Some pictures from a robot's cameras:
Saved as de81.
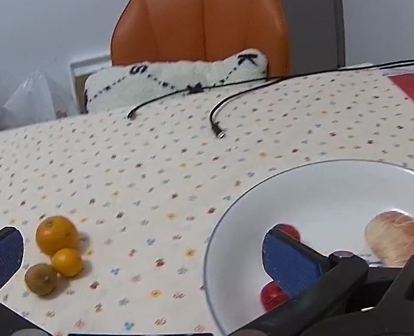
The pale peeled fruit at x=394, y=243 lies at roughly 246 millimetres from the camera.
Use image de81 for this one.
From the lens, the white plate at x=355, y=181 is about 302 millimetres away.
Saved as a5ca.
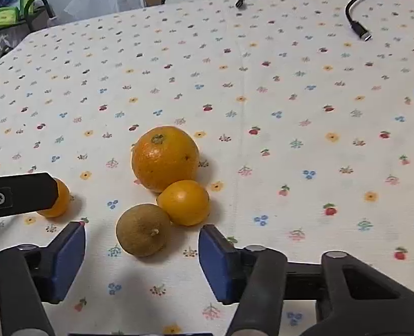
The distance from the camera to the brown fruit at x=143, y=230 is 178 millimetres.
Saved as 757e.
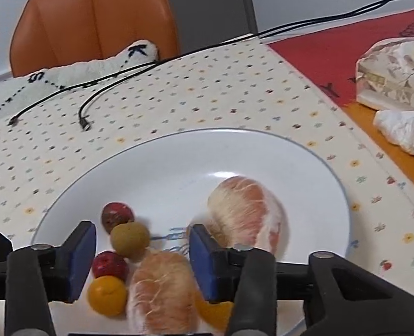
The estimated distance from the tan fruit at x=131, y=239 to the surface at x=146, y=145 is 94 millimetres.
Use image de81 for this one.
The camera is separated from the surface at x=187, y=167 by 410 millimetres.
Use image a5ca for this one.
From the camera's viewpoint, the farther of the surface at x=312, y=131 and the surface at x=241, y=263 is the surface at x=312, y=131.
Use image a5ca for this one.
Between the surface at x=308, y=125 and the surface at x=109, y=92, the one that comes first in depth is the surface at x=308, y=125.
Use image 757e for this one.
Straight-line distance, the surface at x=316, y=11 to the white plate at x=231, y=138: 1123 millimetres.
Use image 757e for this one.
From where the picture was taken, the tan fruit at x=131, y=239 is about 243 millimetres away.
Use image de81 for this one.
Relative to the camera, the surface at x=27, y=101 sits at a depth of 1536 millimetres.
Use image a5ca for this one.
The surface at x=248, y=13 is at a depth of 394 millimetres.
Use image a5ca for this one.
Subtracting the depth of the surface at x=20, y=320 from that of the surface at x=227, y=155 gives 177 millimetres.
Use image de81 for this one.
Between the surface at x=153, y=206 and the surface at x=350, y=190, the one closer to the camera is the surface at x=350, y=190.
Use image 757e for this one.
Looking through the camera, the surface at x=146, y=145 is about 310 millimetres away.
